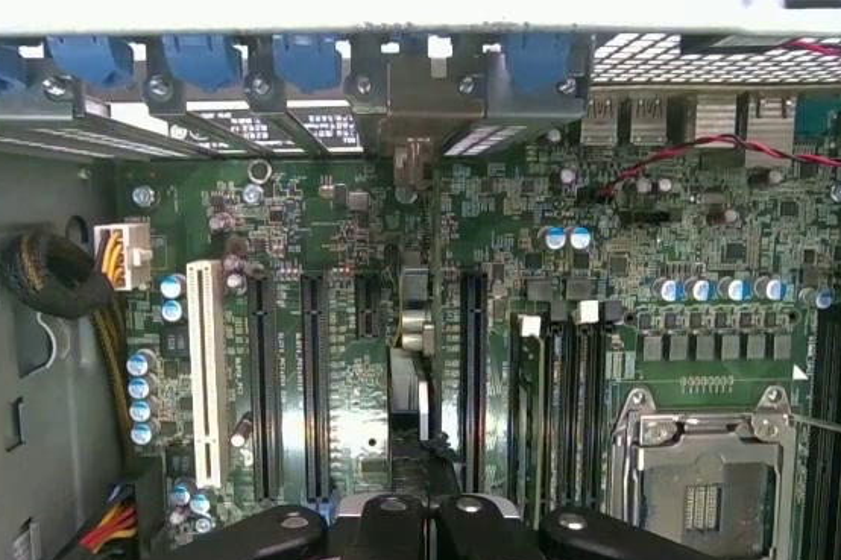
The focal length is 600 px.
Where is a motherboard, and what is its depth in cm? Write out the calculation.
Position in the image: (600, 313)
Edges: (129, 333), (817, 339)
Span in pixels = √((817 − 129)² + (339 − 333)²) = 688 px
Physical span ≈ 27.4 cm
Depth = focal length × physical span ÷ span in pixels = 600 × 27.4 ÷ 688 = 23.9 cm
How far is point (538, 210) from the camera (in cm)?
23.1
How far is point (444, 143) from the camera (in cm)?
17.3
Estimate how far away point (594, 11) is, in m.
0.078
